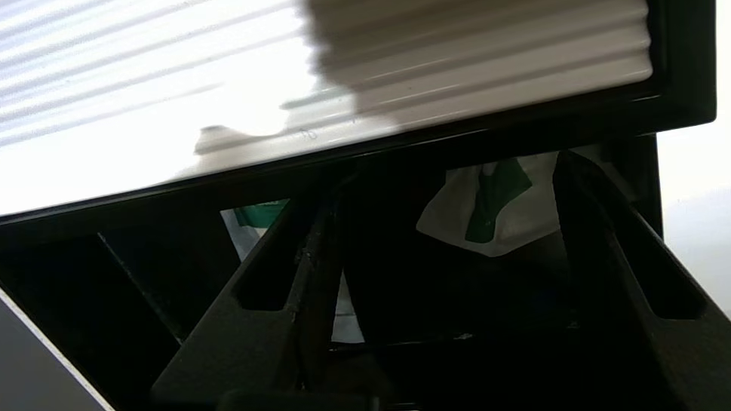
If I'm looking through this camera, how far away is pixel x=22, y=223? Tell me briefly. The camera is separated from pixel x=22, y=223 by 13.7 cm.
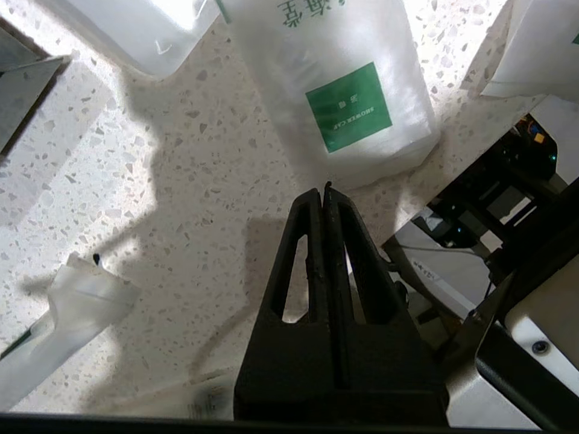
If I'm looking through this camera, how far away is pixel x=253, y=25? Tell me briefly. The camera is separated from pixel x=253, y=25 by 14.6 cm.
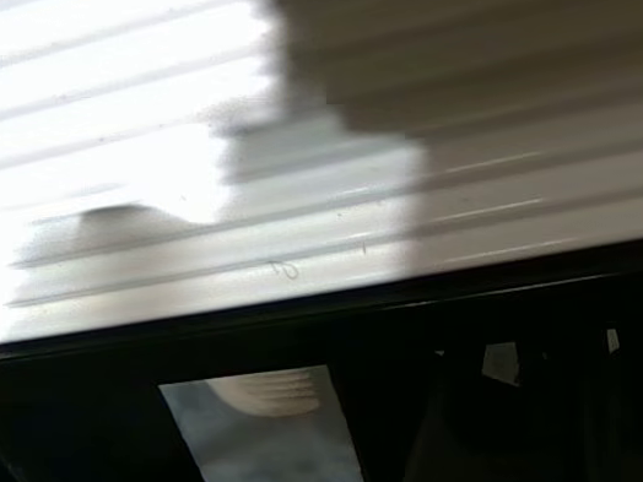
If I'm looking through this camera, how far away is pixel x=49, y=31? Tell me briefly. The camera is separated from pixel x=49, y=31 by 9.0 cm.
